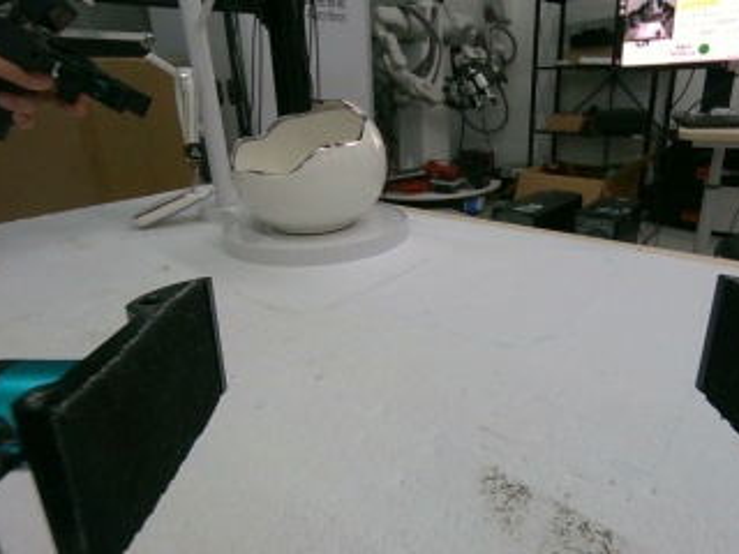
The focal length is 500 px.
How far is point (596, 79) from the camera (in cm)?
295.8
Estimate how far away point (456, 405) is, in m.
0.219
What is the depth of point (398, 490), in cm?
17.5
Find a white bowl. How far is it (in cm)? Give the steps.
Location: (310, 167)
Edges: (240, 199), (383, 146)
Apparent span = sqrt((383 - 240)**2 + (199 - 146)**2) = 153 px
Physical span ~ 12.6 cm
Distance from the camera = focal length * physical span / apparent span = 500 * 12.6 / 153 = 41.2 cm
